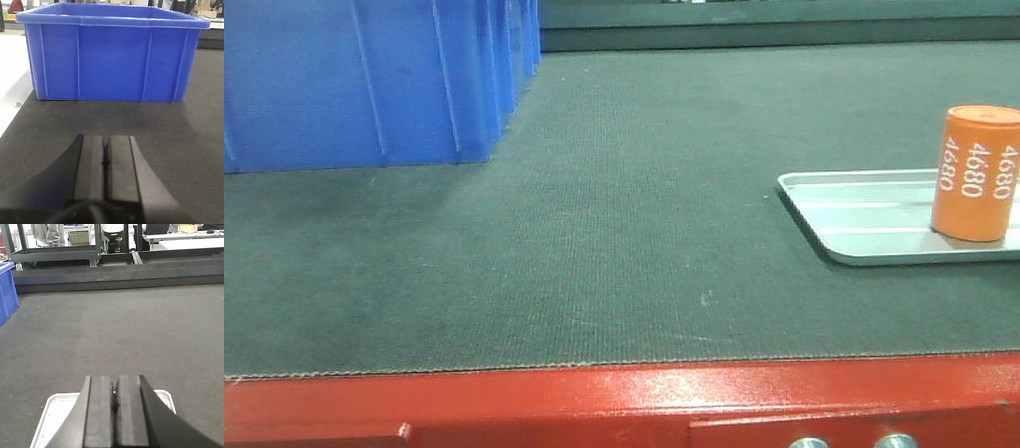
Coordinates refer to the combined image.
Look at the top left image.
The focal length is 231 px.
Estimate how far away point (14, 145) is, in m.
0.345
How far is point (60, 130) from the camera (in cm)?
38.4
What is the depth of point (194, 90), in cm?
57.6
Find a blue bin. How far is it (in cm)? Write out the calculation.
Position in the image: (111, 56)
Opposite edges: (27, 50), (195, 54)
Size in the image = sqrt((195 - 27)^2 + (54 - 50)^2) = 168 px
True size: about 32.3 cm
Depth = focal length * true size / size in the image = 231 * 32.3 / 168 = 44.4 cm
